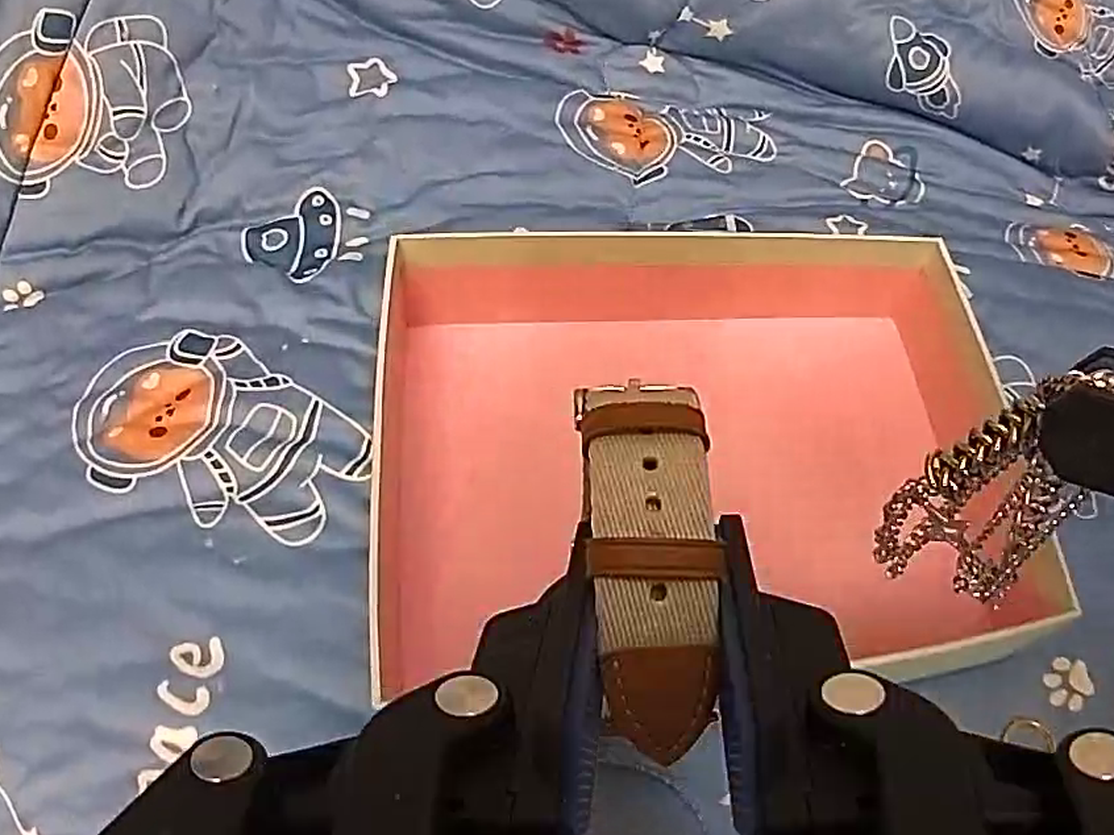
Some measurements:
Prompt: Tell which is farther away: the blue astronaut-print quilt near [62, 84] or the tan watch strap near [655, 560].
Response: The blue astronaut-print quilt.

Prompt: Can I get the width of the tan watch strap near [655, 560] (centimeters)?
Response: ~1.7 centimeters.

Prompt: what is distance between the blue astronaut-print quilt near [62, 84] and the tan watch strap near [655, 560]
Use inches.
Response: ~13.5 inches.

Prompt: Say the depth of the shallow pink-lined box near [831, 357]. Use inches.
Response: ~12.2 inches.

